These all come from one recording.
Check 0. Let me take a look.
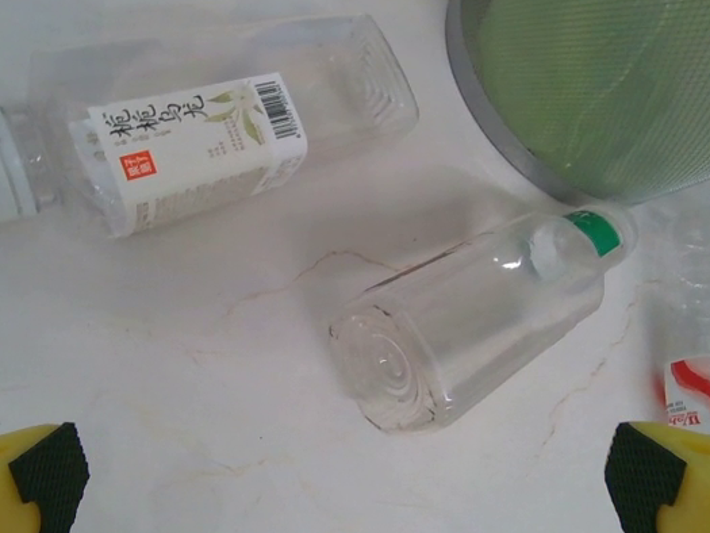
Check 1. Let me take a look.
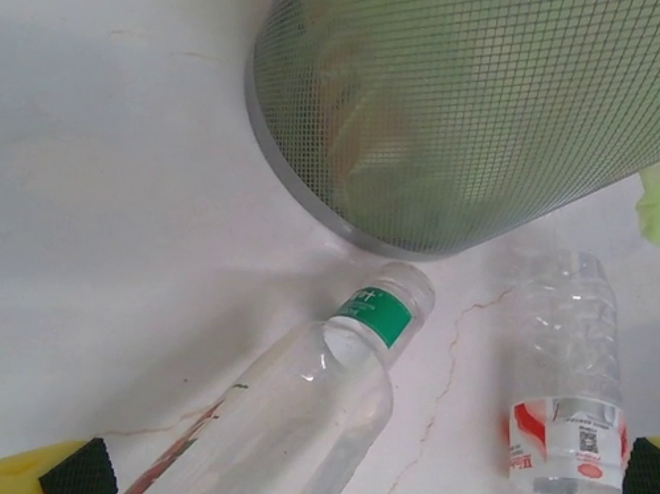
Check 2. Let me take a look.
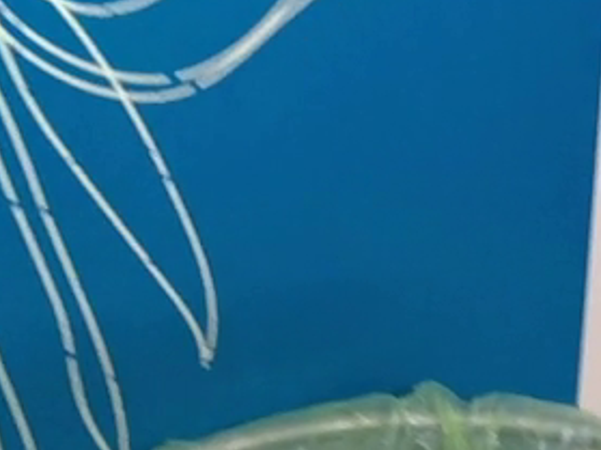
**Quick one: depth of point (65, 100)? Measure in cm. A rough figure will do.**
20 cm

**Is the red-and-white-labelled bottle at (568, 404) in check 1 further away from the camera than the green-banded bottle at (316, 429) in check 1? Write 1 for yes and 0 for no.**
1

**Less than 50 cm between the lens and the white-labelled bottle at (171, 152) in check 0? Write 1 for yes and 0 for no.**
1

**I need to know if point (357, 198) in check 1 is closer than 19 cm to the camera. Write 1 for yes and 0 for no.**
0

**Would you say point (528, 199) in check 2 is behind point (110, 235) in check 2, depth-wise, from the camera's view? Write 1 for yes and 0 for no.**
1

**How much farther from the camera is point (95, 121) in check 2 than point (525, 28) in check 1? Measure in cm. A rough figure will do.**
3 cm

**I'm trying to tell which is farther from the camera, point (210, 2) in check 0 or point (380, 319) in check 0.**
point (210, 2) in check 0

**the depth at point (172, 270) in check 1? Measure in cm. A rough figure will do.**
27 cm

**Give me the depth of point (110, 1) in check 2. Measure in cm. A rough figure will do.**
20 cm

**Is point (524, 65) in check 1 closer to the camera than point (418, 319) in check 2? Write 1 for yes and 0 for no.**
1

